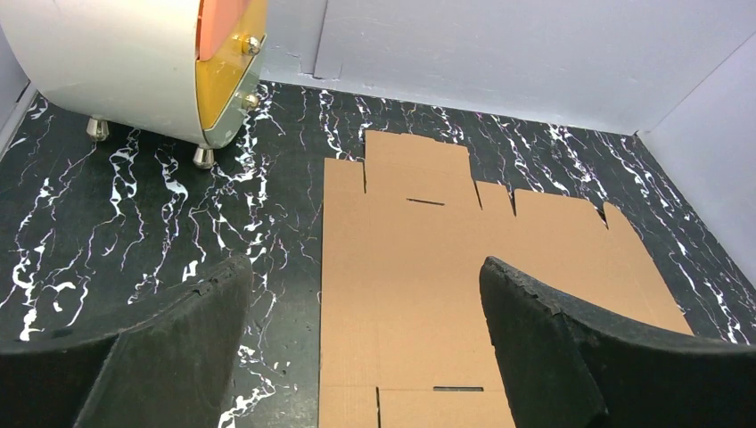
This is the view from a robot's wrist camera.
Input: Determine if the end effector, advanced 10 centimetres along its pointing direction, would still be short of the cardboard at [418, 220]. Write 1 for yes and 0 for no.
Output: 1
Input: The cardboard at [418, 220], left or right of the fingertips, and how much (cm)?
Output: Just about 6.8 centimetres right.
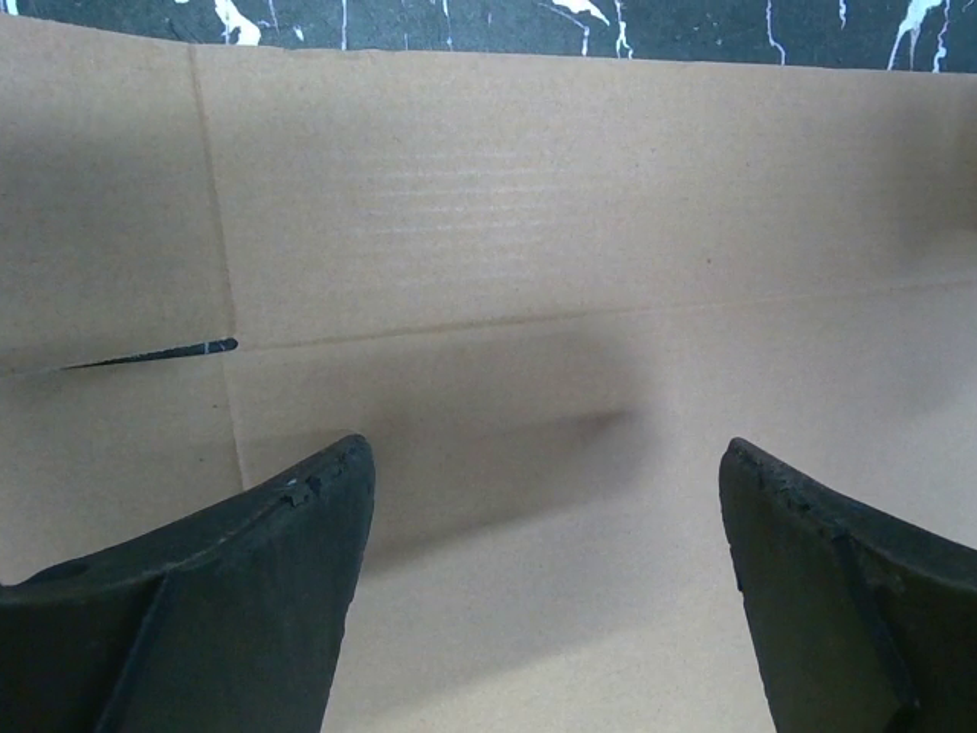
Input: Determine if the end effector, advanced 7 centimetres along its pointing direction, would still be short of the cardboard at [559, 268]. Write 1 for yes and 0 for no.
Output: 0
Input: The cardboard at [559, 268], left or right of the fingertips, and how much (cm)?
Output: Just about 0.4 centimetres right.
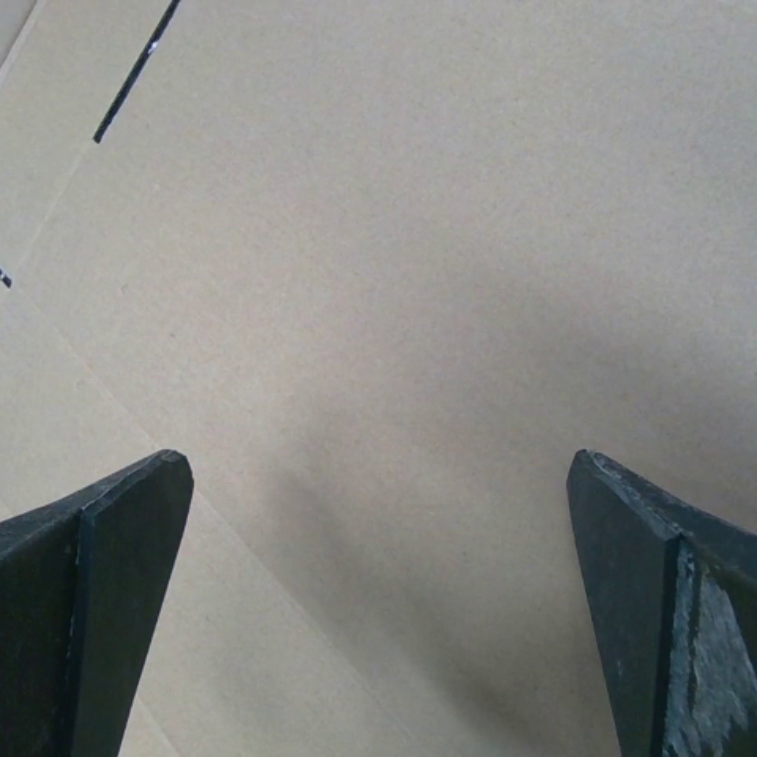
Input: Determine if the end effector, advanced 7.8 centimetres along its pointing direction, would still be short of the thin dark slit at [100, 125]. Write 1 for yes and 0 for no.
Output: 1
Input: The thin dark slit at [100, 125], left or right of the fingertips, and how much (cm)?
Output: Just about 9.9 centimetres left.
